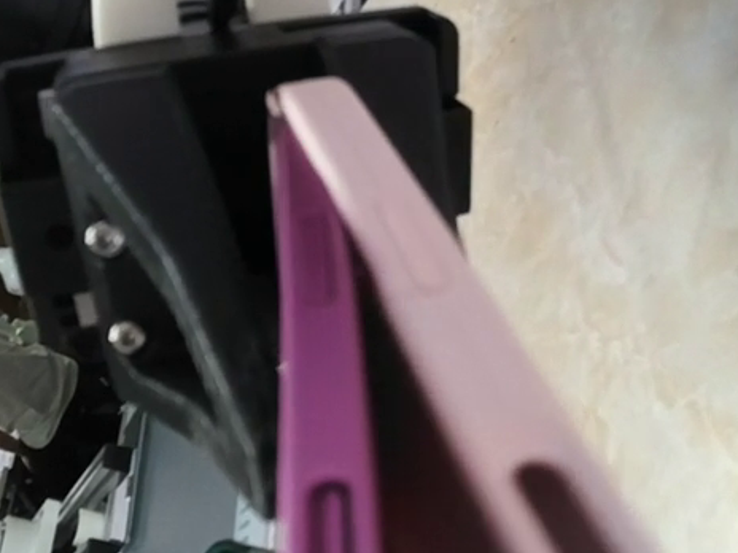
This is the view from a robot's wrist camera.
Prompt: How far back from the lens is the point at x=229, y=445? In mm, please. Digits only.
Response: 115

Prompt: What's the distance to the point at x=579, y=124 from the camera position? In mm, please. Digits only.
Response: 310

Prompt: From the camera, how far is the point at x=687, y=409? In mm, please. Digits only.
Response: 222

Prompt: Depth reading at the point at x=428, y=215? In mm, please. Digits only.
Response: 92

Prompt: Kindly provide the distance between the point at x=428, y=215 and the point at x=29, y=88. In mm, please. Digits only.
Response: 97

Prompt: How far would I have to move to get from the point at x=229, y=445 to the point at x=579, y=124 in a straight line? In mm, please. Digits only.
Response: 235

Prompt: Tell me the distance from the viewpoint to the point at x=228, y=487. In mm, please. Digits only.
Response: 543

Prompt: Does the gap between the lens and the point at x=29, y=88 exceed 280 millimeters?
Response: no

